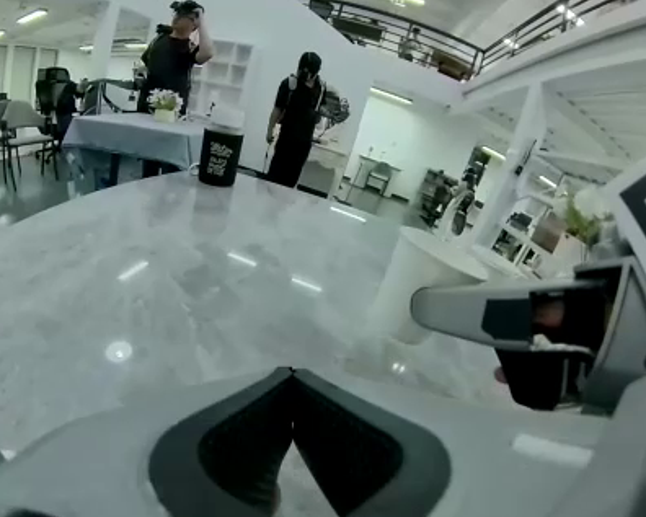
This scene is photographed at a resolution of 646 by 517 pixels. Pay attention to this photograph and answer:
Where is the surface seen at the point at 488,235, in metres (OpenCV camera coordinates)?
(1.950, -0.251, 2.656)

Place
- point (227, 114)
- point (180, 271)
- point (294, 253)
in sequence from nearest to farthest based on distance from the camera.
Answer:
1. point (180, 271)
2. point (294, 253)
3. point (227, 114)

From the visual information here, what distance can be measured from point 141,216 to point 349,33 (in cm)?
560.0

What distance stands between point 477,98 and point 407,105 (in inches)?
55.22

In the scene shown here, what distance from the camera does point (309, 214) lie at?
49.0 centimetres

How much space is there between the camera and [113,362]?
0.119 meters

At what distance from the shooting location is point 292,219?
0.436 meters

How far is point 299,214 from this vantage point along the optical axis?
1.546 ft

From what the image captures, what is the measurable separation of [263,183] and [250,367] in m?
0.519

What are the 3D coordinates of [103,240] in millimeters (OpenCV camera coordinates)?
(-238, -18, 207)

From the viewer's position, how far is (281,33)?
2.566 metres

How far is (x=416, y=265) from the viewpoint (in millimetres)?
161

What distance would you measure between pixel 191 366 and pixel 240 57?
3878 millimetres

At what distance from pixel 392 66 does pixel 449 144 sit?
6.377ft

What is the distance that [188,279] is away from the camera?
0.693ft

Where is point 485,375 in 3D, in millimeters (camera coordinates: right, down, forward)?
(175, 125, 230)

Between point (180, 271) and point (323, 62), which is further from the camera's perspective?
point (323, 62)

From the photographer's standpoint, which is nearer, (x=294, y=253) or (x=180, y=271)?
(x=180, y=271)

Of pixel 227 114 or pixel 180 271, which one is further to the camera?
pixel 227 114

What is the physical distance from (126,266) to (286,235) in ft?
0.732

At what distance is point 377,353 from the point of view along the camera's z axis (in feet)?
0.707

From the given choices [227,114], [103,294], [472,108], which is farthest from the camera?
[472,108]

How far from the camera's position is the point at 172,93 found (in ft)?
3.490
